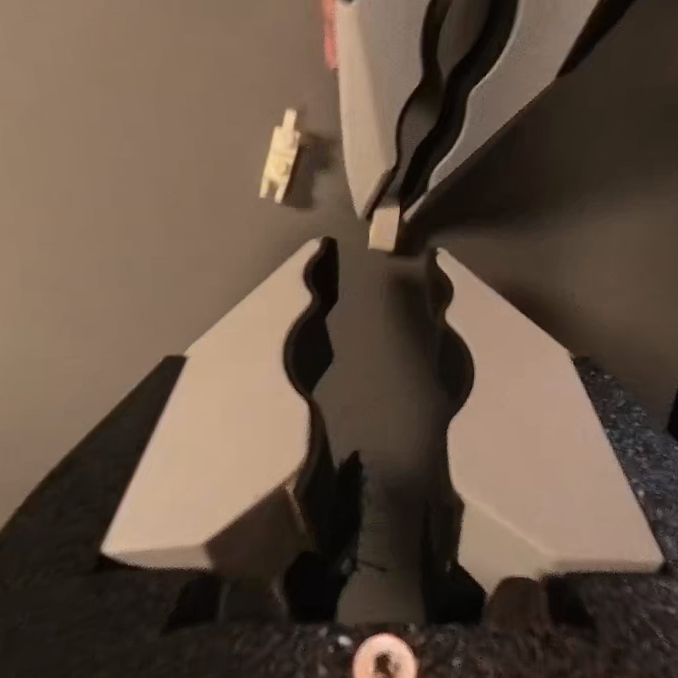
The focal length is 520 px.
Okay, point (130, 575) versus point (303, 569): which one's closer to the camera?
point (130, 575)
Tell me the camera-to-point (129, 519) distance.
7.1 centimeters
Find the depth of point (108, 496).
7.4 centimeters
